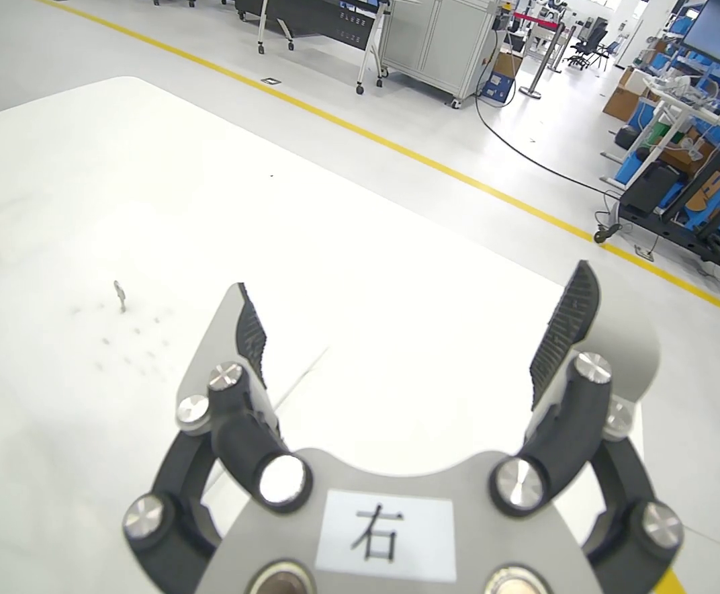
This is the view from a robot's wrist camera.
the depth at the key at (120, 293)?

I'd say 0.33m.

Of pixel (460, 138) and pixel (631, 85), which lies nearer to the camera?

Looks like pixel (460, 138).

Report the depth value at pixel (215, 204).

Its depth is about 0.43m.

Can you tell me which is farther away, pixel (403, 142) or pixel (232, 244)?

The farther one is pixel (403, 142).

